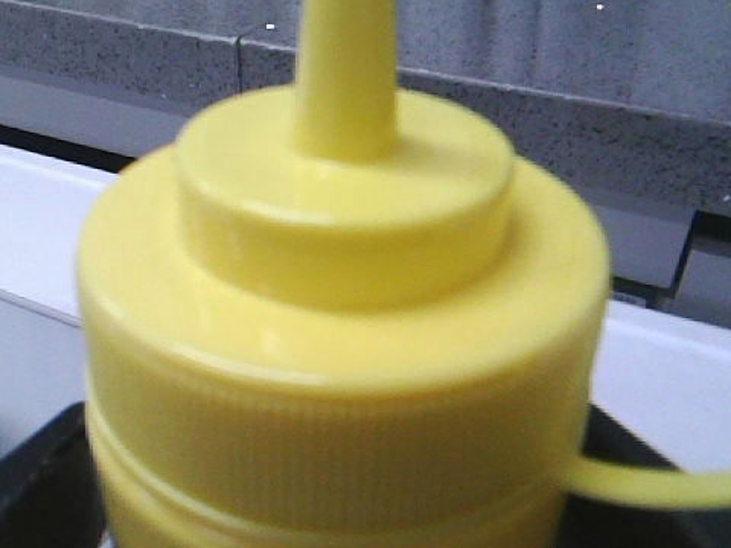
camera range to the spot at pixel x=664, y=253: 353 millimetres.
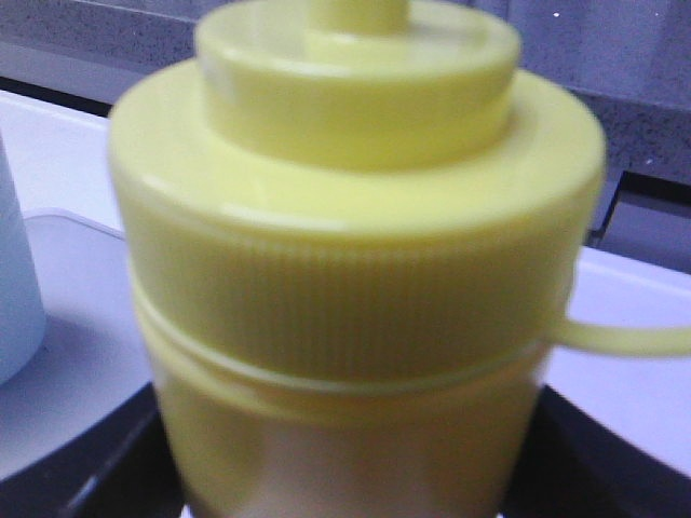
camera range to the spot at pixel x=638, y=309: 293 millimetres.
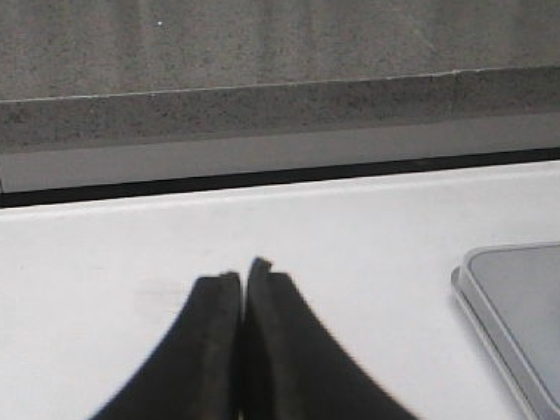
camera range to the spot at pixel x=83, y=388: 429 millimetres.
